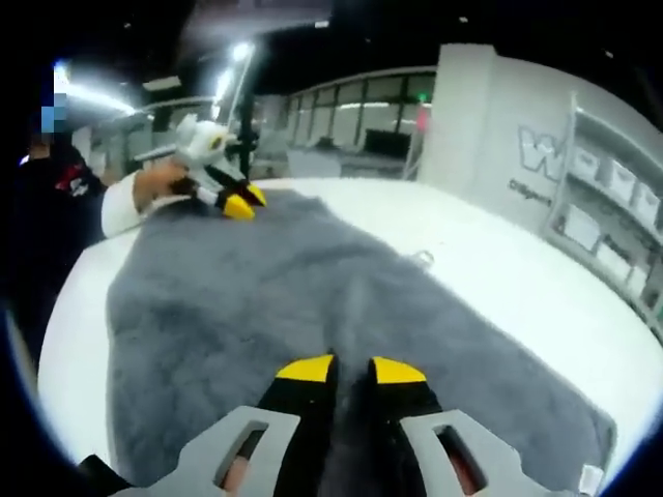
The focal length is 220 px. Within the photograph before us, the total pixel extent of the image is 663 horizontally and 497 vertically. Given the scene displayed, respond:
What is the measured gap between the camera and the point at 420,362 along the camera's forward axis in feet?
0.446

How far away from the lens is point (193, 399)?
0.083 meters

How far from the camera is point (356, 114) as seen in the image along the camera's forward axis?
3.725 m

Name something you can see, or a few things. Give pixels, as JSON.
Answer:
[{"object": "small white label", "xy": [591, 478]}]

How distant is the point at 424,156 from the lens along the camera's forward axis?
229.6 centimetres

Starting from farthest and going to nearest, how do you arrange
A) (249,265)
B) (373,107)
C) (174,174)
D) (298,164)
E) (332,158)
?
(373,107) > (298,164) > (332,158) > (174,174) > (249,265)

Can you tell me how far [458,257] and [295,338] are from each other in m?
0.268

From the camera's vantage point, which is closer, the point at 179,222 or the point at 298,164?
the point at 179,222

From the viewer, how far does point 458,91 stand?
1.689 meters

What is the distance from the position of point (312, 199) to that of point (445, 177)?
2.277 m

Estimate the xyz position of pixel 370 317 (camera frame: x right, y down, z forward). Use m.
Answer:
(0.020, 0.048, 0.173)

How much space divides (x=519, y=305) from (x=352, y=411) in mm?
242

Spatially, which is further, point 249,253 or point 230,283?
point 249,253

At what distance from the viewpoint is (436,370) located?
0.131m

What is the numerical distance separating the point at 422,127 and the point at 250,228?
8.458ft

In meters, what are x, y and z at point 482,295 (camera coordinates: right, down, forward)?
(0.161, 0.045, 0.222)

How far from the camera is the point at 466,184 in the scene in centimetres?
206.6

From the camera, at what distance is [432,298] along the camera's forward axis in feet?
0.666
